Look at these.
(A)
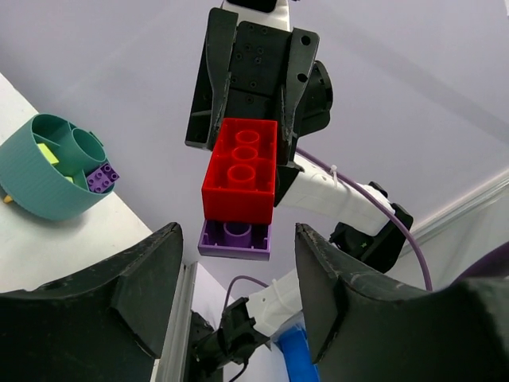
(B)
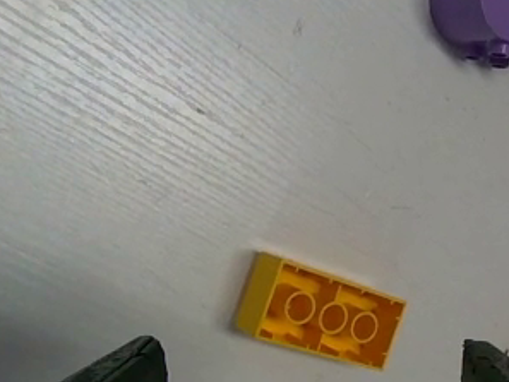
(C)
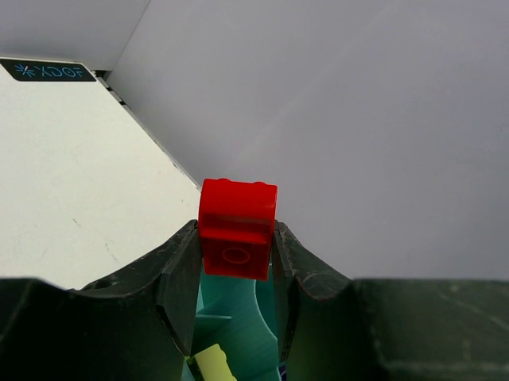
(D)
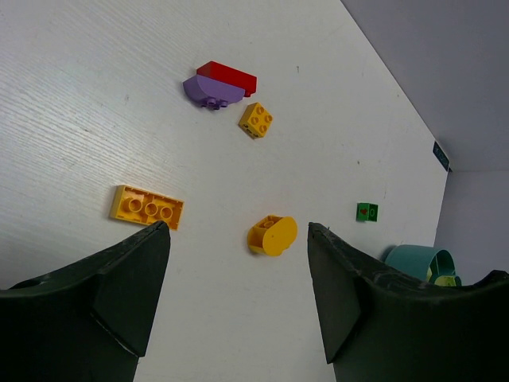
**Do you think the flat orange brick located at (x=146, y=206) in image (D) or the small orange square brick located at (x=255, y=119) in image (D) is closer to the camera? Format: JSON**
{"result": "flat orange brick"}

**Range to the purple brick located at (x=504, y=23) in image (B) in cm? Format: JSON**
{"result_cm": 27.5}

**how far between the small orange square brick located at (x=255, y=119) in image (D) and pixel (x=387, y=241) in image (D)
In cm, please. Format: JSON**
{"result_cm": 41.2}

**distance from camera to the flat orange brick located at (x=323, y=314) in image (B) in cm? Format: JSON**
{"result_cm": 27.2}

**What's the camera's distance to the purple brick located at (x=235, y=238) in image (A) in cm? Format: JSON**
{"result_cm": 14.0}

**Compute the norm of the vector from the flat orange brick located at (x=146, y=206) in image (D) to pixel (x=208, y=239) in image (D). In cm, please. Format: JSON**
{"result_cm": 9.4}

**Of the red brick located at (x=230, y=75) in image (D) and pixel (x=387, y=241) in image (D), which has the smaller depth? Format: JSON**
{"result": "red brick located at (x=230, y=75) in image (D)"}

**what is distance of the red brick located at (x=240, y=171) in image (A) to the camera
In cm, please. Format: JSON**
{"result_cm": 14.5}

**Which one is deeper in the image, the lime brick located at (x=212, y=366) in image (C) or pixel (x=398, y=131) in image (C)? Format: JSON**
{"result": "pixel (x=398, y=131) in image (C)"}

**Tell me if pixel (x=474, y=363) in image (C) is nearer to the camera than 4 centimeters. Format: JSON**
{"result": true}

